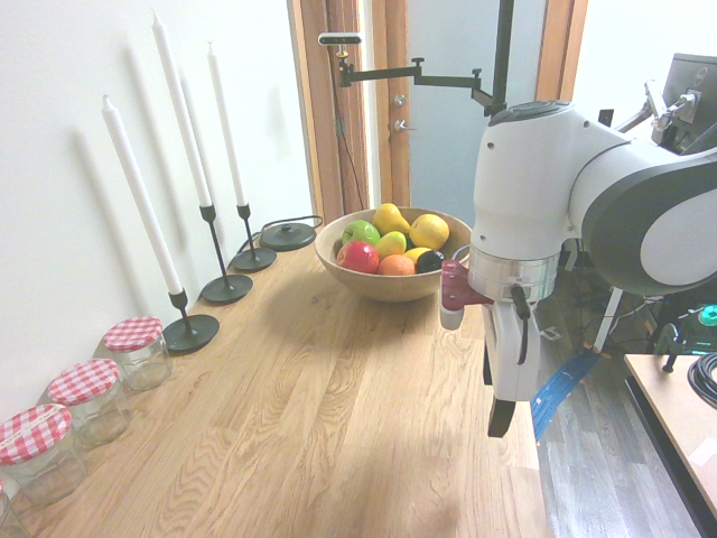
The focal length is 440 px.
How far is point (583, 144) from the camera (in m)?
0.377
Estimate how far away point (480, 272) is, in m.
0.435
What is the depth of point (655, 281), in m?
0.315
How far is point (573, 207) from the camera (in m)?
0.391
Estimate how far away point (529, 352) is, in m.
0.388
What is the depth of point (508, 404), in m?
0.464
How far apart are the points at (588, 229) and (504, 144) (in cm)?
9.7
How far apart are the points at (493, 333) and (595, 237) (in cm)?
15.1
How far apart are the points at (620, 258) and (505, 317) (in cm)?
11.6
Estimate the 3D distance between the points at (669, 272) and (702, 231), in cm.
3.4
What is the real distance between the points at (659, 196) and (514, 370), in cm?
18.2
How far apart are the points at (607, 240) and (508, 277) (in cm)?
10.7
